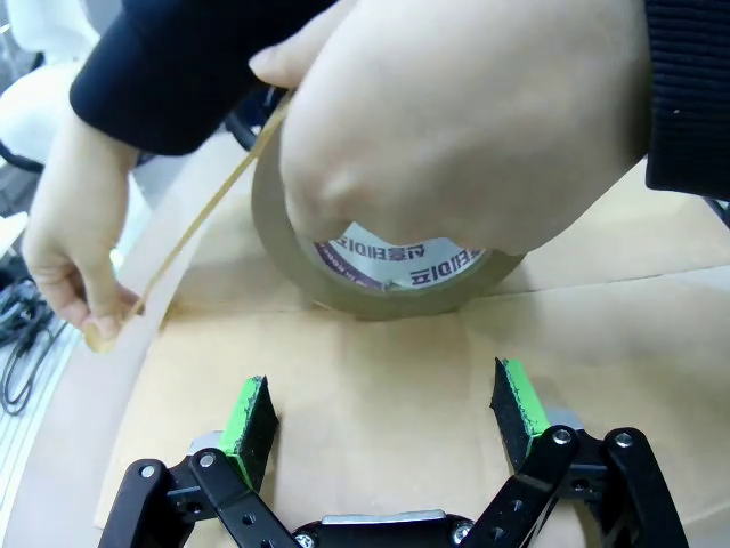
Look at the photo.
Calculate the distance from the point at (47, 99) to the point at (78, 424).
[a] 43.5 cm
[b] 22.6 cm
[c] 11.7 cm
[a] 43.5 cm
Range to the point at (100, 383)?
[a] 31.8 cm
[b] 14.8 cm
[a] 31.8 cm
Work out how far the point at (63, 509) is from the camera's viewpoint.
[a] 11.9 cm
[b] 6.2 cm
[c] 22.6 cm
[c] 22.6 cm
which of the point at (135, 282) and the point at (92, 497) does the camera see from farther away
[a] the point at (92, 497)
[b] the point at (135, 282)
[b] the point at (135, 282)
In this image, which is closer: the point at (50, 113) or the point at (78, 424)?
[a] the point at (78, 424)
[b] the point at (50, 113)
[a] the point at (78, 424)
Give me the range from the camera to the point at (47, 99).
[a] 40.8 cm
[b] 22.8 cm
[a] 40.8 cm
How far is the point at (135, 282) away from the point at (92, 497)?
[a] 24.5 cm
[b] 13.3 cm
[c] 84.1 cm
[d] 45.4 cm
[a] 24.5 cm
